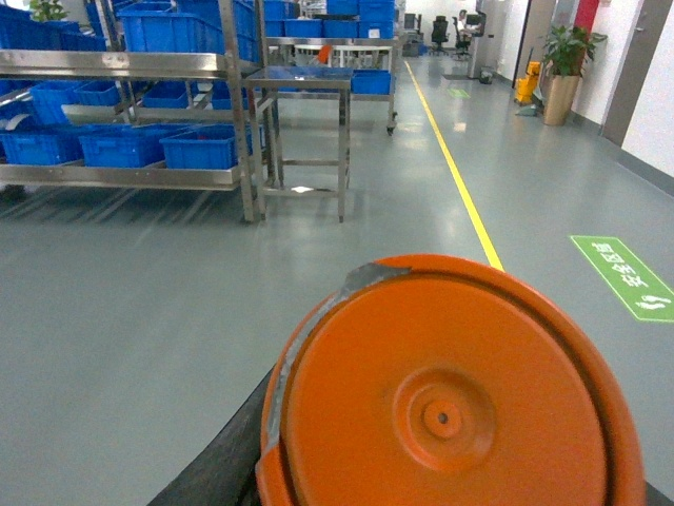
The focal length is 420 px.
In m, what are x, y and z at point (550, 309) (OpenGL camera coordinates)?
(0.034, -0.008, -0.070)

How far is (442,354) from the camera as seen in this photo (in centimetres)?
7.8

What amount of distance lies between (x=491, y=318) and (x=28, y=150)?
2.867 m

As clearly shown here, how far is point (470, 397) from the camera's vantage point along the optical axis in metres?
0.077

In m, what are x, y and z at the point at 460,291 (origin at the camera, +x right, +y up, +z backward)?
(0.020, -0.005, -0.074)

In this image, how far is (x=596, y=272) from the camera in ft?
6.719

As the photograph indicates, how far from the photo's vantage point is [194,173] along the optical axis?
2.165 meters

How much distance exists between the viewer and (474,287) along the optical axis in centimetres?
7.3

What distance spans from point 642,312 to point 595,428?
209.7cm

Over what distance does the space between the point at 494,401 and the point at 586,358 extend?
0.055 ft

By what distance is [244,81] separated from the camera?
82.02 inches

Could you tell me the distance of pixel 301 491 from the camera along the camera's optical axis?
7.3cm

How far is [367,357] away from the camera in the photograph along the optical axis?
81mm

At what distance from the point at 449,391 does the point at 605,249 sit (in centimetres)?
257.9

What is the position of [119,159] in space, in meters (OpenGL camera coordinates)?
(-1.186, 0.545, -2.218)

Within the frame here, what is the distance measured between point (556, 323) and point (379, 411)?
0.035 m

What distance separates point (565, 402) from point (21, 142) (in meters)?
2.887

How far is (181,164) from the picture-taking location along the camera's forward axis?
2.179 m
